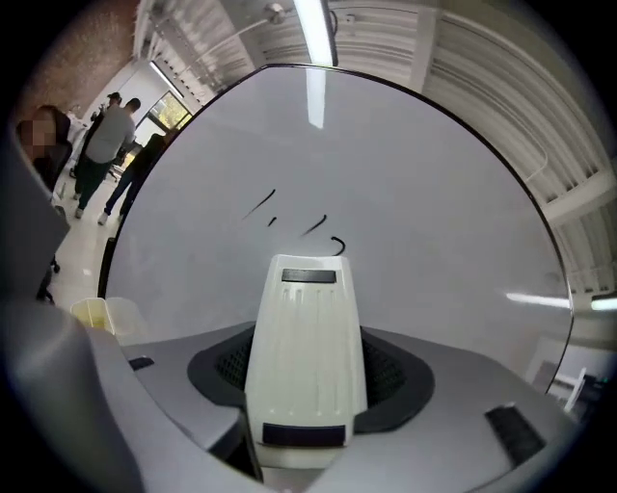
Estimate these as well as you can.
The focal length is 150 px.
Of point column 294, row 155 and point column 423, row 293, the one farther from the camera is point column 294, row 155.
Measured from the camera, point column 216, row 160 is 5.6 in away.
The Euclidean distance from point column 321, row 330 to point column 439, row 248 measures 4.1 in.
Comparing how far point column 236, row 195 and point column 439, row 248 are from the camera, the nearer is point column 439, row 248.
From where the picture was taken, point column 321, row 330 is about 3.0 in away.
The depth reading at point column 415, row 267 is 3.6 in.
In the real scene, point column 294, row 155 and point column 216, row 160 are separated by 4.0 in, point to point.
